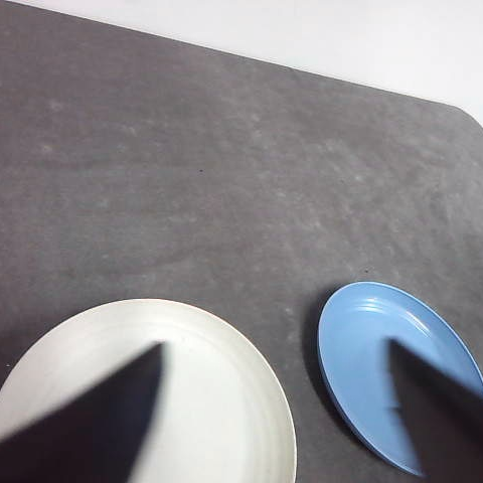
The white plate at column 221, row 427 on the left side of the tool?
Yes
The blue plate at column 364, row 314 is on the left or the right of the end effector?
right
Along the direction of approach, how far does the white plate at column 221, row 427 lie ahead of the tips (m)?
0.169
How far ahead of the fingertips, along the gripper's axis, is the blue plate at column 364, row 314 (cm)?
32.5
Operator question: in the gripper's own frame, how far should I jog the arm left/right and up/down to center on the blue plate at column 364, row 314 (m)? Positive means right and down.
[0.092, 0.172]
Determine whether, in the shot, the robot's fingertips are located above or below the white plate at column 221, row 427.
Above
